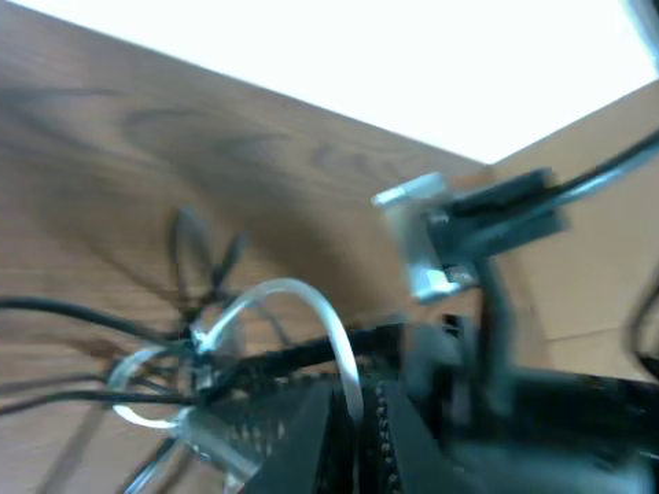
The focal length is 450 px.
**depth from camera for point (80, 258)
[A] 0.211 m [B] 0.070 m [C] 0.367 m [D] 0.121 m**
[C] 0.367 m

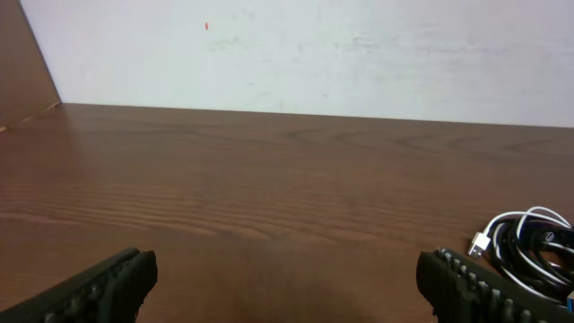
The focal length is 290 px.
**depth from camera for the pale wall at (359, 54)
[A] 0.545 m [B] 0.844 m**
[A] 0.545 m

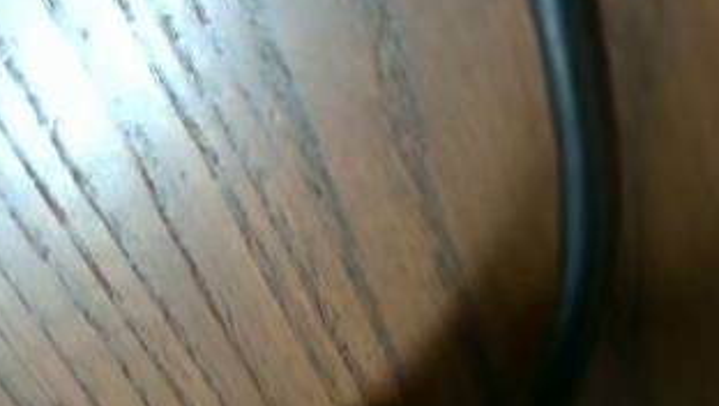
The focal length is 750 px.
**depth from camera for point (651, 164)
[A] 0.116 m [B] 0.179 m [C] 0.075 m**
[C] 0.075 m

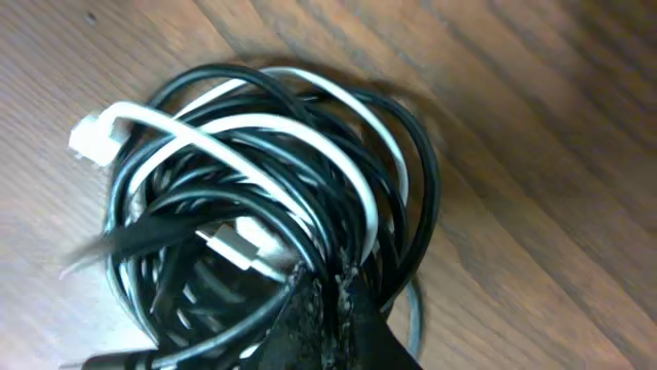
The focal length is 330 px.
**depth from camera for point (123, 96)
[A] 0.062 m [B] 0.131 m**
[B] 0.131 m

